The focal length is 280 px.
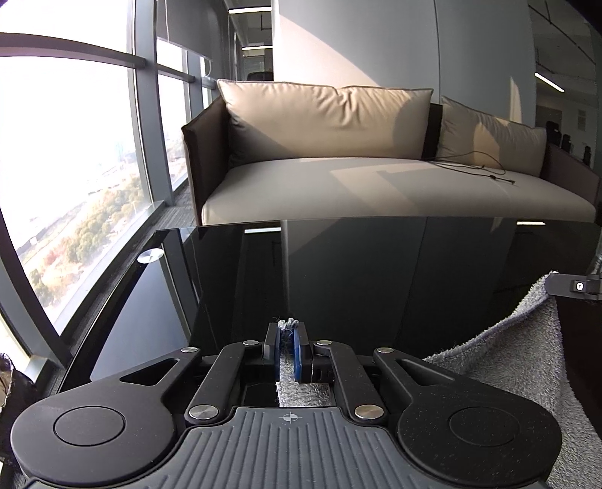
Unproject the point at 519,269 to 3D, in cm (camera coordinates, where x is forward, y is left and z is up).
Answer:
(29.5, -32.5, -0.9)

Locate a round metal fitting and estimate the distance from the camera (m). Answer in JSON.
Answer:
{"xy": [149, 257], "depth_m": 0.352}

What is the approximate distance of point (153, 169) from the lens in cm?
185.0

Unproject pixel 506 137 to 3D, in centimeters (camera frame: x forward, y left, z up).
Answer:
(113.0, -126.1, 72.6)

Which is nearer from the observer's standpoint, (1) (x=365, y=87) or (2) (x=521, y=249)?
(2) (x=521, y=249)

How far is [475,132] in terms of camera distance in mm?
1134

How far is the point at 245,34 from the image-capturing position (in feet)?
16.405

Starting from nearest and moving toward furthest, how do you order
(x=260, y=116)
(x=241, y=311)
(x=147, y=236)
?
1. (x=241, y=311)
2. (x=260, y=116)
3. (x=147, y=236)

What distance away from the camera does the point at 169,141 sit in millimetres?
2145

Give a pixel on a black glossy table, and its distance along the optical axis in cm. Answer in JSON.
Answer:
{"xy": [376, 271], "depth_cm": 31.2}

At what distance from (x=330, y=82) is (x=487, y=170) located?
90.7 centimetres

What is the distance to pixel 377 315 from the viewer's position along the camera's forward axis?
251 mm

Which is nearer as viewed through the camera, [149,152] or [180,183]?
[149,152]

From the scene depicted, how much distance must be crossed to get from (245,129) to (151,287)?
966mm

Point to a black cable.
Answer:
[478,166]

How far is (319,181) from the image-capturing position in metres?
0.775

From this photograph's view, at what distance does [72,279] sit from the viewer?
3.252ft

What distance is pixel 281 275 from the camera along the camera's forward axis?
1.018ft

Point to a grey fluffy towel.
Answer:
(523,361)

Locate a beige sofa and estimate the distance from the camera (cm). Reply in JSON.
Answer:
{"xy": [376, 176], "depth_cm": 80.1}

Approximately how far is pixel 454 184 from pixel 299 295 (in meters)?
0.799

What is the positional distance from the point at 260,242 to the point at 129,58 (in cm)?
187.9
